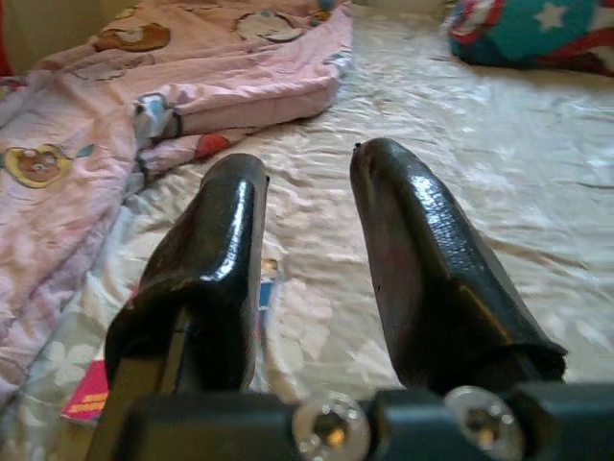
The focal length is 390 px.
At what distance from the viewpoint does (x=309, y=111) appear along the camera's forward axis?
0.725 m

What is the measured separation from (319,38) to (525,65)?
551 millimetres

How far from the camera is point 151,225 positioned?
1.642ft

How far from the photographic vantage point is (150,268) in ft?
0.245

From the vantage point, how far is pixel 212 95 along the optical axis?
61.5 centimetres

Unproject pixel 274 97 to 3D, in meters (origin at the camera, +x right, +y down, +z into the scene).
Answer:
(-0.051, -0.223, 0.670)

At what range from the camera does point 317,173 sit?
2.025ft

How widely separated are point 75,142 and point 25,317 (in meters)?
0.274

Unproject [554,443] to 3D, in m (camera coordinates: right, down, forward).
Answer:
(0.034, 0.029, 0.051)

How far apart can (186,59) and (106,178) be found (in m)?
0.473

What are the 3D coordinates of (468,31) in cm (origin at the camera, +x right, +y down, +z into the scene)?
(42.2, -49.7, 97.8)

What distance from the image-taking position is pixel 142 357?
6.9 centimetres

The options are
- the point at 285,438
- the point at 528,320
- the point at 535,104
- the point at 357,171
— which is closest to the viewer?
the point at 285,438

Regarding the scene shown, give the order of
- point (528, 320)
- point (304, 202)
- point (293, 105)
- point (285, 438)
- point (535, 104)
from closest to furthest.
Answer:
point (285, 438) → point (528, 320) → point (304, 202) → point (293, 105) → point (535, 104)

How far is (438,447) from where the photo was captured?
51 mm

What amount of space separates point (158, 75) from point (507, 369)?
840 mm

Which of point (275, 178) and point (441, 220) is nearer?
point (441, 220)

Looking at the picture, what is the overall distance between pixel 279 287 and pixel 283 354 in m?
0.084

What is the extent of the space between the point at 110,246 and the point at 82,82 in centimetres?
44.7

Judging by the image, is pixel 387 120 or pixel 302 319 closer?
pixel 302 319

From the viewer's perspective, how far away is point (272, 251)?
48.4 cm

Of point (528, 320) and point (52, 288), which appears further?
point (52, 288)

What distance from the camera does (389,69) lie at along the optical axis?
0.948 m
